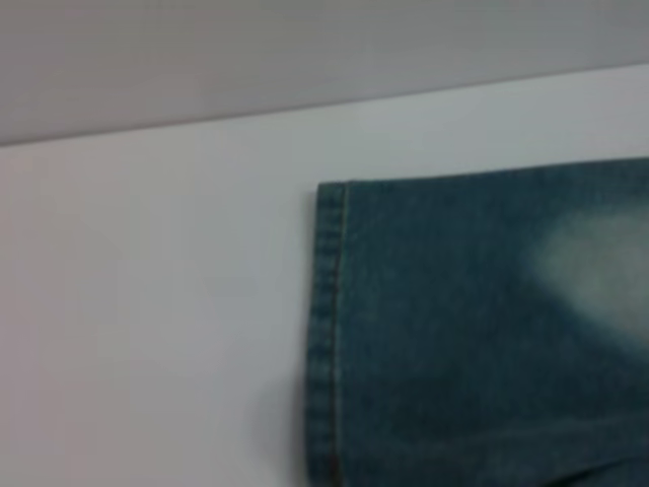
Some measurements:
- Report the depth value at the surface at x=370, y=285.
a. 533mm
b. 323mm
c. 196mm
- b. 323mm
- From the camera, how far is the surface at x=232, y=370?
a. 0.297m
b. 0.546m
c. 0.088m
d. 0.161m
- a. 0.297m
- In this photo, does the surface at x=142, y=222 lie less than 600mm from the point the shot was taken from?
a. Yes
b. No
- a. Yes
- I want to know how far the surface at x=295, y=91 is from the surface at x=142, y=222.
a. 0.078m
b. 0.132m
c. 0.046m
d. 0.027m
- b. 0.132m
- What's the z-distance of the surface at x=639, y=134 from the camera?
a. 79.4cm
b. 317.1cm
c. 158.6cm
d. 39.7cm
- d. 39.7cm
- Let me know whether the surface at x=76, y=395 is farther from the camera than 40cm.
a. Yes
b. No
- b. No
